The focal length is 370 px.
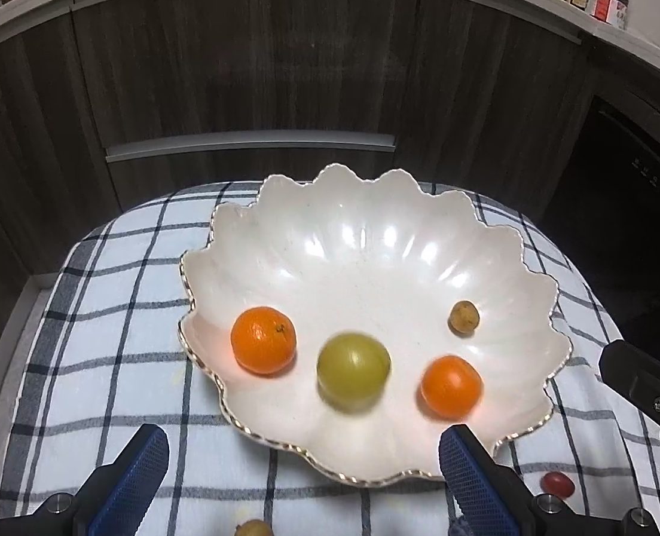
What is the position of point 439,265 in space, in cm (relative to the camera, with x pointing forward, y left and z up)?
(33.7, -10.3, 0.5)

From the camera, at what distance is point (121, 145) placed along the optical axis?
62.9cm

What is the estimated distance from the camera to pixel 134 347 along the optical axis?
25.8cm

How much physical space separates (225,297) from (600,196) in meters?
0.735

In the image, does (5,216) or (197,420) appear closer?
(197,420)

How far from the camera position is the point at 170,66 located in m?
0.538

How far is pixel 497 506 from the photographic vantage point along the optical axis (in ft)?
0.213

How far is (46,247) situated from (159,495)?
2.912 ft

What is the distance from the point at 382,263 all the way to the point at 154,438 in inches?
11.05

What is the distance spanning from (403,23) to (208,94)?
1.200 feet

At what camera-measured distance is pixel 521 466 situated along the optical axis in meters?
0.216

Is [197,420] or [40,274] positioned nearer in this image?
[197,420]

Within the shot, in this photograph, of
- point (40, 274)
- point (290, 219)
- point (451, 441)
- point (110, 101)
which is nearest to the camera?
point (451, 441)

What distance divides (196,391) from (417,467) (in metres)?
0.161

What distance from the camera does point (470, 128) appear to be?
684mm

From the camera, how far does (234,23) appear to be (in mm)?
505

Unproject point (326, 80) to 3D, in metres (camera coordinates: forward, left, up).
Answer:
(0.604, 0.002, 0.341)

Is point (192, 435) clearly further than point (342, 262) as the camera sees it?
No

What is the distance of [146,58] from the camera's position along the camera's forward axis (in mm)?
516

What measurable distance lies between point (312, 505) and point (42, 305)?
3.442ft

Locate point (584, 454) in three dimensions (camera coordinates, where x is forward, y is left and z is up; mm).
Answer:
(218, -214, -140)

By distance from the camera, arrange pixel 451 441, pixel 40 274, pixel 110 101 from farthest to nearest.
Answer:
1. pixel 40 274
2. pixel 110 101
3. pixel 451 441

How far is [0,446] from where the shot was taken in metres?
0.527
